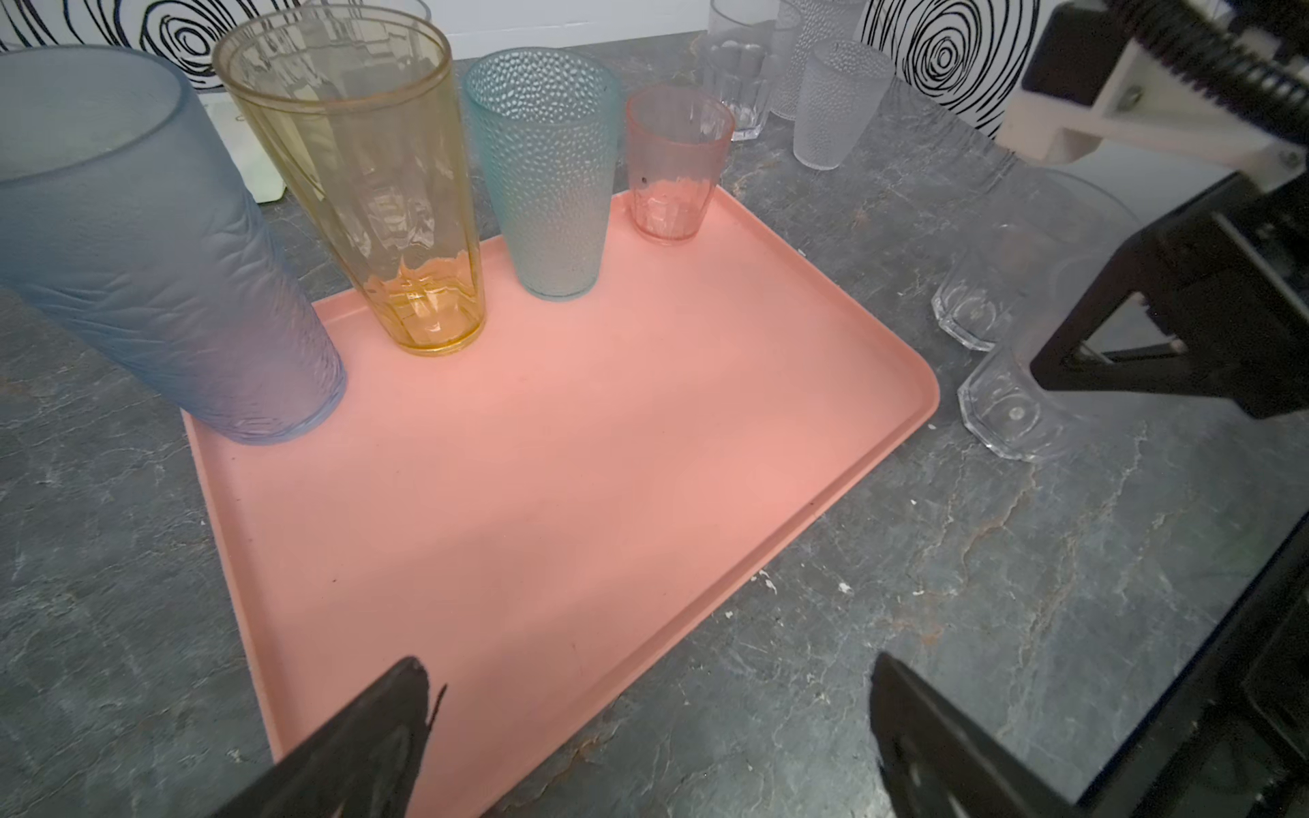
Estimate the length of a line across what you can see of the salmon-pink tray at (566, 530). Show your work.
Actual size ≈ 39.2 cm
Edges: (254, 684), (772, 232)
Apparent size = √((772 - 254)² + (684 - 232)²) = 687 px
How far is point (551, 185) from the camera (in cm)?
23.9
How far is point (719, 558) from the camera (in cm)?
23.4
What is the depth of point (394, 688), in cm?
8.3
